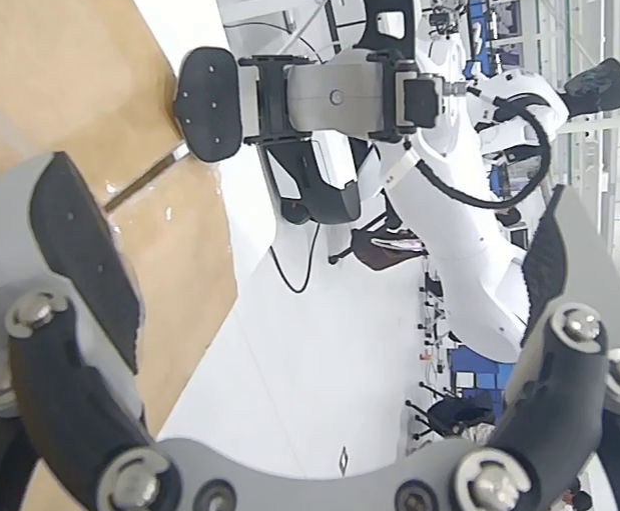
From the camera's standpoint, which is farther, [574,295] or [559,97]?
[559,97]

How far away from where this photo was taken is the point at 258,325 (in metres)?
2.044

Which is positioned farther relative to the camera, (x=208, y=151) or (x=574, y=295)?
(x=208, y=151)

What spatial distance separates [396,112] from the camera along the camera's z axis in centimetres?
23.8

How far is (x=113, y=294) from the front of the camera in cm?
10.3

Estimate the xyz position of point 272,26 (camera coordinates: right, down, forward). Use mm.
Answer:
(-170, -1053, 2065)

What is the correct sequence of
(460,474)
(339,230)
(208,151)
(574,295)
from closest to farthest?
(460,474) → (574,295) → (208,151) → (339,230)

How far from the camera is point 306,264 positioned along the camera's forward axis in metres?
2.472

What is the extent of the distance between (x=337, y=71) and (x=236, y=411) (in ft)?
5.899

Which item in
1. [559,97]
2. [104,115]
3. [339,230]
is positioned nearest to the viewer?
[104,115]

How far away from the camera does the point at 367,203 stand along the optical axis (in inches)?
99.74

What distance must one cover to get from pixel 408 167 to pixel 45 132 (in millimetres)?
233

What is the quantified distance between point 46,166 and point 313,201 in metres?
1.971

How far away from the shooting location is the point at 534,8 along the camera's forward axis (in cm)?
534.3

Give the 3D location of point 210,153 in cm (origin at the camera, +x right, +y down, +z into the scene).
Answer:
(-5.3, -5.4, 25.1)

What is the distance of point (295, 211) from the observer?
84.95 inches

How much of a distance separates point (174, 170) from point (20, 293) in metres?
0.185

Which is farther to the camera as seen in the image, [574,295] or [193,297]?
[193,297]

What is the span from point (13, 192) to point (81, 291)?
2.5 centimetres

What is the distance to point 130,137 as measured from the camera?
22.5cm

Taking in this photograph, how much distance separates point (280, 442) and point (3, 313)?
2292 millimetres

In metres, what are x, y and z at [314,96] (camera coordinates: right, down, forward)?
(0.003, -0.089, 0.259)

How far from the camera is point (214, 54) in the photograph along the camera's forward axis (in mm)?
236
